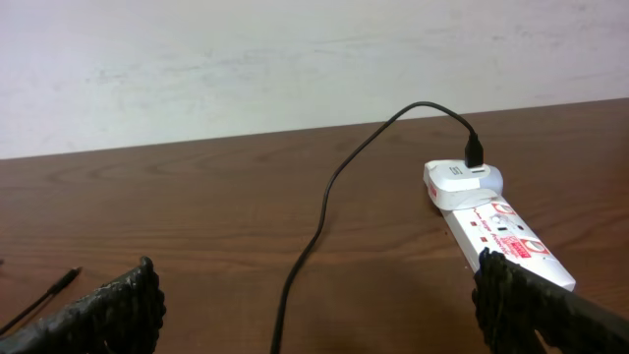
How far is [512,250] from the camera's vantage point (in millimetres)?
270

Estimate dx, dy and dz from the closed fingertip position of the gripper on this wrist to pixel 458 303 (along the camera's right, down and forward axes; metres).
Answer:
(0.123, 0.072, 0.169)

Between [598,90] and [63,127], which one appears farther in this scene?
[63,127]

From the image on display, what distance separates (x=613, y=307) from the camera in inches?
9.58

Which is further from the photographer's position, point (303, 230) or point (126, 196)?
point (126, 196)

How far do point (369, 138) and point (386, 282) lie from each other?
0.979 feet

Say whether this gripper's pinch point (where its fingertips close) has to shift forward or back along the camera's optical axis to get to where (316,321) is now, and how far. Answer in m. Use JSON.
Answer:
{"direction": "forward", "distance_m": 0.173}

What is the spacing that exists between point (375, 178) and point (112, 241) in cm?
34.8

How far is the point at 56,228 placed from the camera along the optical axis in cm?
43.3

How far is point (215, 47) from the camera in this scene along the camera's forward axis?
0.542 metres

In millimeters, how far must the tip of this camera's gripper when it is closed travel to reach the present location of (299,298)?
209

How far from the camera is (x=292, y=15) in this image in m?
0.514

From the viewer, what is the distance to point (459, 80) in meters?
0.566

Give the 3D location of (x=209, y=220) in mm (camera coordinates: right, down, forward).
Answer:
(-129, 58, 406)

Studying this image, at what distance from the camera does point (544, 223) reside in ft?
1.071

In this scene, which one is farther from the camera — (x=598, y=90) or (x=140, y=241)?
(x=598, y=90)

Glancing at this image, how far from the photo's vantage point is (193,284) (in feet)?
1.043

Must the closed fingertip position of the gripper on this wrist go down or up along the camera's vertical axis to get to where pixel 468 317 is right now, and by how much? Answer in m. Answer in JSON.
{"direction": "down", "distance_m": 0.078}

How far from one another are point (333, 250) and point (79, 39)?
0.563 m

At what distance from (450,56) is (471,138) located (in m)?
0.290

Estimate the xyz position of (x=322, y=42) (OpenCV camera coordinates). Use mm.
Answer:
(19, -223, 535)

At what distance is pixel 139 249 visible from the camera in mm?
375

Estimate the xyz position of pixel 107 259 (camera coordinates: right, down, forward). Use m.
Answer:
(-0.237, 0.097, 0.368)

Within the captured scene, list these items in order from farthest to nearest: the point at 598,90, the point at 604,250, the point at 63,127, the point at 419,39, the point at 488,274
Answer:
the point at 63,127 → the point at 598,90 → the point at 419,39 → the point at 604,250 → the point at 488,274

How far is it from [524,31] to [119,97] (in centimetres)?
72.2

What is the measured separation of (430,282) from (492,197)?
11.1 centimetres

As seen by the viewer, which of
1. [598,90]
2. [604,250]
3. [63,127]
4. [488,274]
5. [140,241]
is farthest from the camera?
[63,127]
